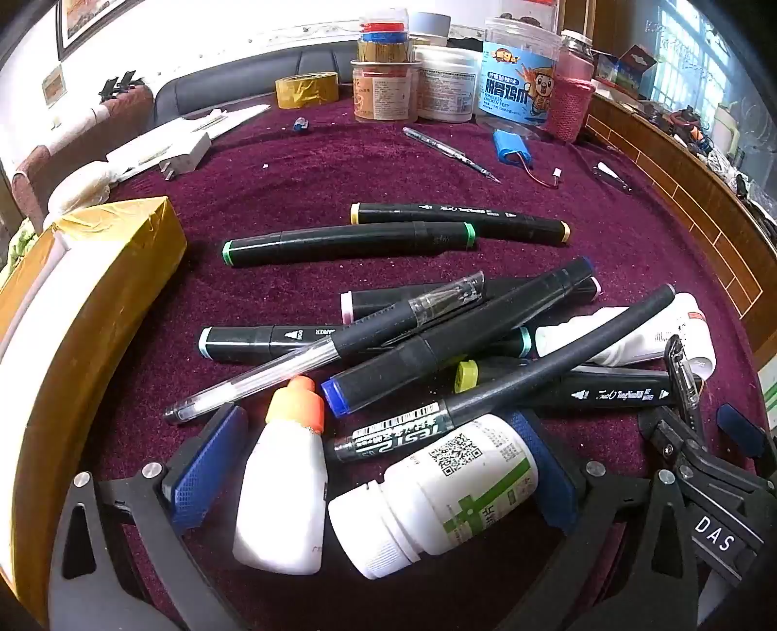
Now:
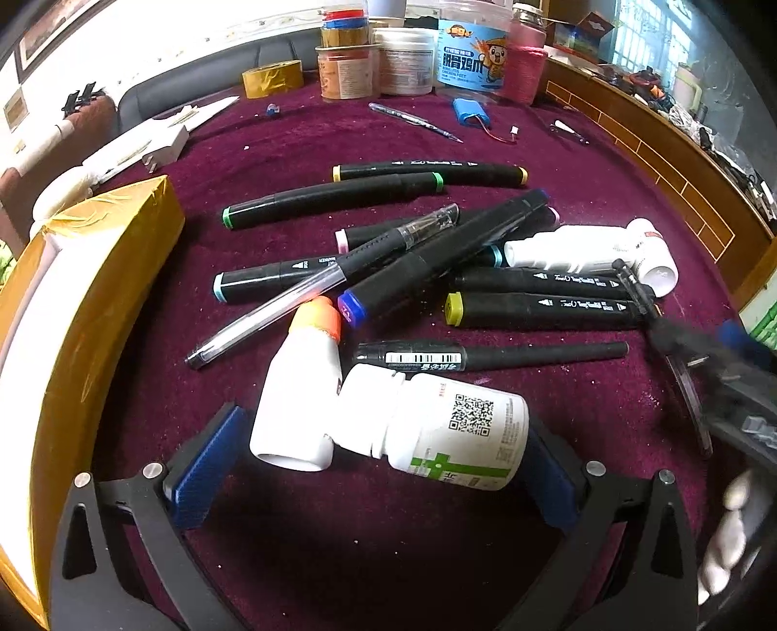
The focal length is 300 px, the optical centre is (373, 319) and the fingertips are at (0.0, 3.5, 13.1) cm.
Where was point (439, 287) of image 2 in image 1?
[451, 368]
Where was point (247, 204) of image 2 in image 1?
[251, 240]
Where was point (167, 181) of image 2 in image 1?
[167, 203]
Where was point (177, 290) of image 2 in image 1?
[167, 329]
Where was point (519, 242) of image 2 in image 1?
[553, 328]
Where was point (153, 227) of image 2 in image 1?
[149, 252]
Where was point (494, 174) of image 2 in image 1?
[534, 230]
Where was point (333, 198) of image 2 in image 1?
[347, 245]
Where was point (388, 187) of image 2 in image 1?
[412, 236]
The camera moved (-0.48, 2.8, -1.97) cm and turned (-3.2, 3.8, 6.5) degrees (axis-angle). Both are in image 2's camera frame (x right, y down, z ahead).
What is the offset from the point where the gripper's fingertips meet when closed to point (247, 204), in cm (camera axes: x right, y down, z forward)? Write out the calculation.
Match in image 1: (251, 240)
Lens distortion: too large to triangulate
Depth ≈ 16.7 cm
Right of the camera ≈ -7.9 cm
Down from the camera ≈ -7.3 cm
Offset = (right, down, depth) − fingertips = (-7.9, -7.3, 16.7) − (0.0, 3.5, 13.1) = (-7.9, -10.8, 3.6) cm
Would the fingertips close on that exact spot? no
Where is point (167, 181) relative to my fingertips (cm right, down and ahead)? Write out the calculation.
Match in image 1: (167, 203)
Lens distortion: too large to triangulate
Depth ≈ 14.7 cm
Right of the camera ≈ -13.5 cm
Down from the camera ≈ -9.1 cm
Offset = (right, down, depth) − fingertips = (-13.5, -9.1, 14.7) − (0.0, 3.5, 13.1) = (-13.5, -12.6, 1.6) cm
Would the fingertips close on that exact spot? no
